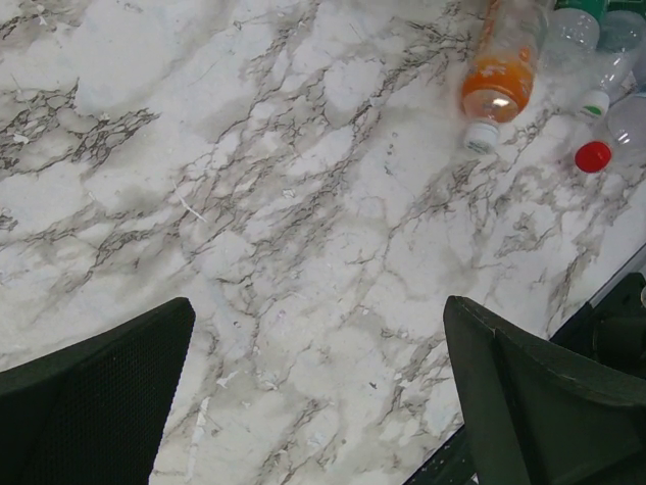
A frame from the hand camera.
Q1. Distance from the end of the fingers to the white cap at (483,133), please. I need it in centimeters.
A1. Measured at the fingertips, my distance to the white cap at (483,133) is 34.6 cm.

